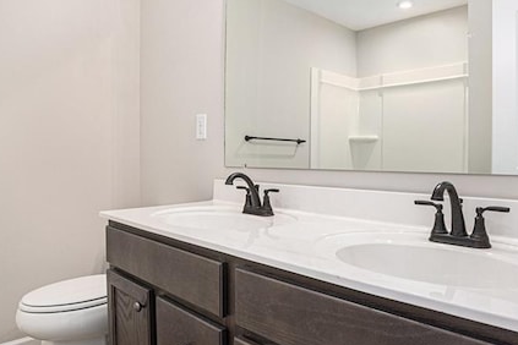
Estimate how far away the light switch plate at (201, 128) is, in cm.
200.8
